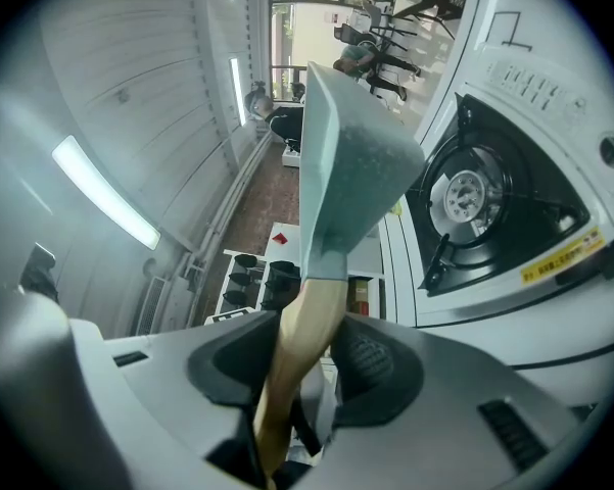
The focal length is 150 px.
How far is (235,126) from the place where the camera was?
8.355 feet

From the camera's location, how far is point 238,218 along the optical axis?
8.964 ft

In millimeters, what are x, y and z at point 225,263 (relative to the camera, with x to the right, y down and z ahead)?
(-1318, 314, 2319)

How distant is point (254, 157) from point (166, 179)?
6.851 ft

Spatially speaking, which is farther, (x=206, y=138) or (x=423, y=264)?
(x=206, y=138)

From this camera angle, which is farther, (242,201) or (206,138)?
(242,201)

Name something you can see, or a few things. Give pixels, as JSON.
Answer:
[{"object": "stove", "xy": [565, 123]}]

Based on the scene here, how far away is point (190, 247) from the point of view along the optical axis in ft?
6.21

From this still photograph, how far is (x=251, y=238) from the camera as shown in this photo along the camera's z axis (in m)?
2.58

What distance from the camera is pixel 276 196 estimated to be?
3021mm

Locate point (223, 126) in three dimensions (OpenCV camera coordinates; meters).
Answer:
(-1.433, -2.025, 2.026)

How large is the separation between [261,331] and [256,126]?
4.88m

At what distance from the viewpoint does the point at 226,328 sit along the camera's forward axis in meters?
0.07

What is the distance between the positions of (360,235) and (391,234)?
1.518ft

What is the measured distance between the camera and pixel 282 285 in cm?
171.3

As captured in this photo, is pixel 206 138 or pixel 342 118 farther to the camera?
pixel 206 138

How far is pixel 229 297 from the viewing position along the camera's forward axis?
1.45 m

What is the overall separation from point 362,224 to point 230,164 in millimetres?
3539
